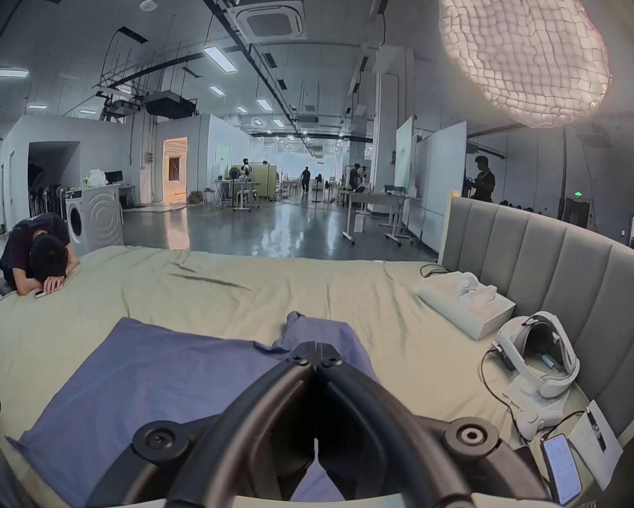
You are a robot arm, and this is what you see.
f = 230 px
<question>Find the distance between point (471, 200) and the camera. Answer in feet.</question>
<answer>Roughly 2.7 ft.</answer>
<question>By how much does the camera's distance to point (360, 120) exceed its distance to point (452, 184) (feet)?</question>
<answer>Roughly 13.5 ft.</answer>
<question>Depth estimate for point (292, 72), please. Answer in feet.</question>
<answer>Roughly 18.6 ft.</answer>
